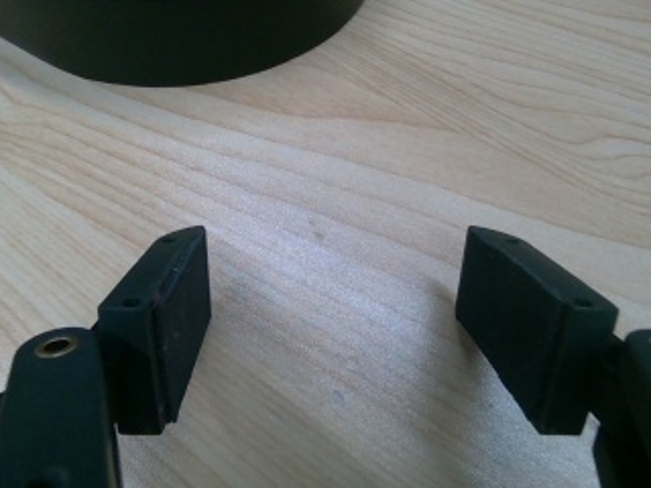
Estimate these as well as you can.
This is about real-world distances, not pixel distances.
[request] What distance is there between pixel (86, 129) and pixel (438, 389)?
[reply] about 0.123m
[request] Camera-to-pixel (438, 389) range?
[reply] about 0.101m
[request] i need the depth for pixel (86, 129)
[reply] about 0.130m
[request] Tell me the distance from the viewpoint to pixel (247, 287).
[reply] about 0.109m
[request] How far does the camera sit from pixel (487, 55)?
[reply] about 0.154m
[request] How far apart are pixel (265, 326) and pixel (373, 281) in real space, point to point?
[reply] about 0.029m
[request] Estimate depth: pixel (373, 281).
[reply] about 0.112m
[request] does pixel (265, 326) sit further than 0.05m away from the lens
Yes or no?
[reply] yes
